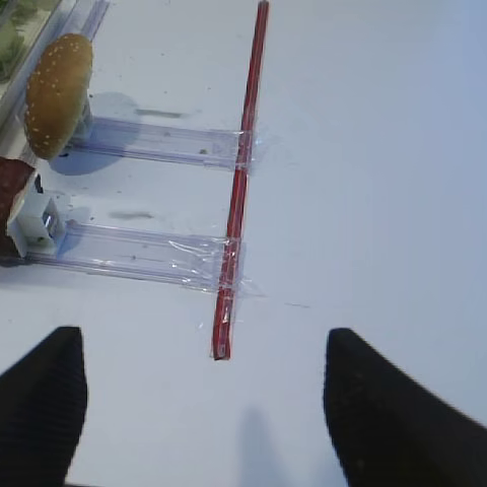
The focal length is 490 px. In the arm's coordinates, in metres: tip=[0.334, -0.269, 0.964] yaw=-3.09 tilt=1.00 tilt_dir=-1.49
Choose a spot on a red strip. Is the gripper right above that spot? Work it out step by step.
Red strip: at (239, 187)
Going straight down, the gripper lands at: (219, 482)
Gap right in the image ≈ 0.019 m
Gap up in the image ≈ 0.202 m
Image right, in the arm's axes = (cos(yaw), sin(yaw)) = (cos(-3.09), sin(-3.09)) = (-0.999, -0.052)
Image up, in the arm's axes = (-sin(yaw), cos(yaw)) = (0.052, -0.999)
Move = gap right × image right + gap up × image up = 0.019 × (-0.999, -0.052) + 0.202 × (0.052, -0.999) = (-0.008, -0.203) m
New position = tip + move = (0.334, -0.269) + (-0.008, -0.203) = (0.326, -0.472) m
Distance to move = √((-0.008)² + (-0.203)²) = 0.203 m
Lined up (within 0.02 m)? 0.203 ≥ 0.02, so no
